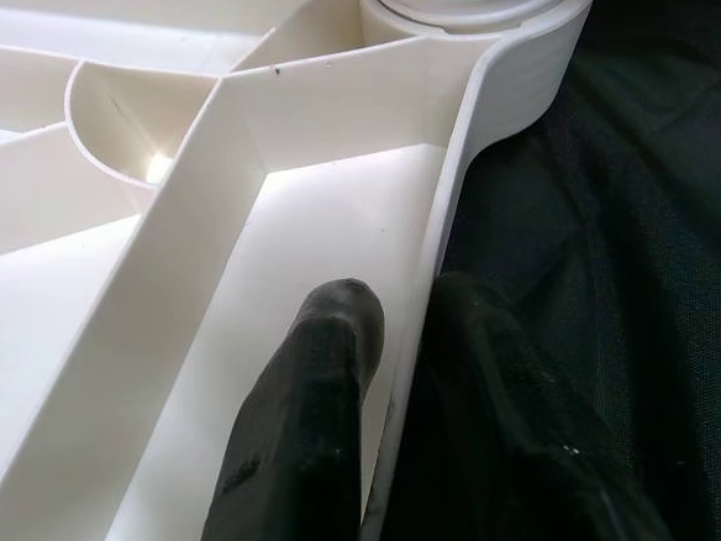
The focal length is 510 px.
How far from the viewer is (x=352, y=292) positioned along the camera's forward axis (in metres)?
0.091

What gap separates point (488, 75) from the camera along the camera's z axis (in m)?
0.104

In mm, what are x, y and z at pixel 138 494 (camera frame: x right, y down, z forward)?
(-51, 52, 116)

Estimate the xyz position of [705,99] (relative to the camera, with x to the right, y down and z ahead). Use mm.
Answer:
(90, -45, 131)

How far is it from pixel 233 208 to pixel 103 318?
0.053 m

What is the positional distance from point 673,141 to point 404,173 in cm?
6.7

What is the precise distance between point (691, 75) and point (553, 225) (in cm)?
6.2

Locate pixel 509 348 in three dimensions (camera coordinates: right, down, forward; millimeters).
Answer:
(20, 10, 67)

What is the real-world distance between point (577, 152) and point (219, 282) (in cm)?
10.2

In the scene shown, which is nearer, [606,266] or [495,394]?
[495,394]

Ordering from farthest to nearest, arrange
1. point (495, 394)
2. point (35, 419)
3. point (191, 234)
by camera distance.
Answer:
point (191, 234) > point (35, 419) > point (495, 394)

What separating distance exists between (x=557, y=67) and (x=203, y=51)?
118mm

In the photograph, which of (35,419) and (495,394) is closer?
(495,394)

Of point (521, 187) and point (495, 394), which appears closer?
point (495, 394)

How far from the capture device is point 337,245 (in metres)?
0.124

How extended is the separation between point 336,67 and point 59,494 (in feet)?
0.338

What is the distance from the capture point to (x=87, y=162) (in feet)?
0.396

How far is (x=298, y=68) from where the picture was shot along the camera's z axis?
11.8 centimetres

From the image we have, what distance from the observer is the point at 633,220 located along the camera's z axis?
117 mm

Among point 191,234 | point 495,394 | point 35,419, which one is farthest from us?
point 191,234

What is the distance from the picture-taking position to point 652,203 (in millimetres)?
118

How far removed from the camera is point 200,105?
0.141 m

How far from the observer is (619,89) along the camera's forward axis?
0.137m
